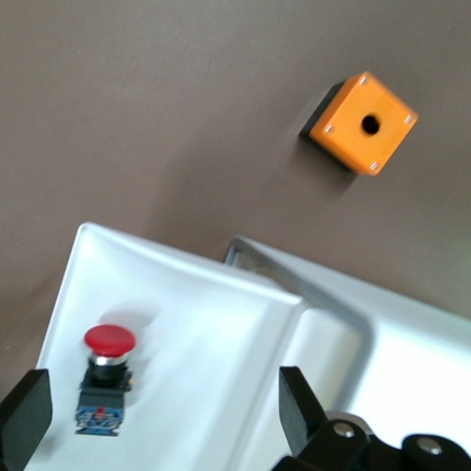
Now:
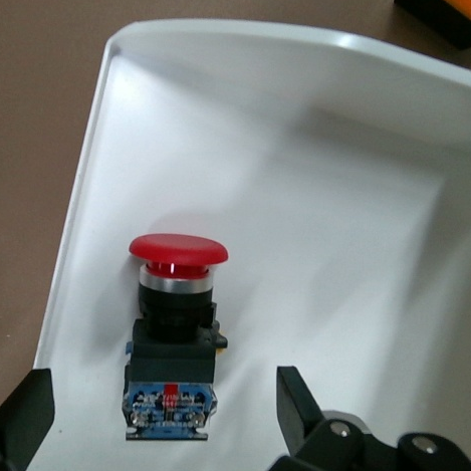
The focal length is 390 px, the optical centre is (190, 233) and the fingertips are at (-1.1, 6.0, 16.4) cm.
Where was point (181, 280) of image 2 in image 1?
[108, 358]
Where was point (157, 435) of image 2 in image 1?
[92, 432]
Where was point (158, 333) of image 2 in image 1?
[95, 382]
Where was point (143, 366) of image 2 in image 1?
[86, 398]
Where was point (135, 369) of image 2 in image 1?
[82, 399]
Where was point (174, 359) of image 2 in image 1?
[102, 396]
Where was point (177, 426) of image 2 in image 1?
[102, 428]
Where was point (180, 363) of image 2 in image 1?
[105, 398]
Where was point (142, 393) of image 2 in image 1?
[85, 411]
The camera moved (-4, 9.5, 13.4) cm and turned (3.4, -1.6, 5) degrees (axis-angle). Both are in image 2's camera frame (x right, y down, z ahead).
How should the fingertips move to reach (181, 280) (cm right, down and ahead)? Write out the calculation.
In image 1: (108, 358)
Lens distortion: small
Without the rotation = (108, 358) rotated by (-3.4, 1.6, -5) degrees = (130, 390)
Disparity in y = 390 - 280 = 110 px
Pixels from centre = 390 - 233 = 157 px
Depth = (focal length · move down - pixels from centre · move ahead) / disparity = (390 · 9.5 - 157 · 13.4) / 110 = (3705 - 2103.8) / 110 = 1601.2 / 110 = 14.6 cm
Right of the camera = (x - centre x) · depth / focal length = (181 - 190) · 14.6 / 390 = -0.3 cm
Down from the camera = (y - centre y) · depth / focal length = (280 - 233) · 14.6 / 390 = 1.8 cm
Offset = (right, down, depth) - fingertips = (-0.3, 1.8, 14.6) - (-1.1, 6.0, 16.4) = (0.8, -4.2, -1.8) cm
Would closing now pinch that exact spot? no
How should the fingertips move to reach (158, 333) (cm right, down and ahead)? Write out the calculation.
In image 1: (95, 382)
Lens distortion: small
Without the rotation = (95, 382) rotated by (-3.4, 1.6, -5) degrees = (119, 416)
Disparity in y = 416 - 333 = 83 px
Pixels from centre = 416 - 233 = 183 px
Depth = (focal length · move down - pixels from centre · move ahead) / disparity = (390 · 9.5 - 183 · 13.4) / 83 = (3705 - 2452.2) / 83 = 1252.8 / 83 = 15.1 cm
Right of the camera = (x - centre x) · depth / focal length = (158 - 190) · 15.1 / 390 = -1.2 cm
Down from the camera = (y - centre y) · depth / focal length = (333 - 233) · 15.1 / 390 = 3.9 cm
Offset = (right, down, depth) - fingertips = (-1.2, 3.9, 15.1) - (-1.1, 6.0, 16.4) = (-0.1, -2.1, -1.3) cm
Would closing now pinch that exact spot? no
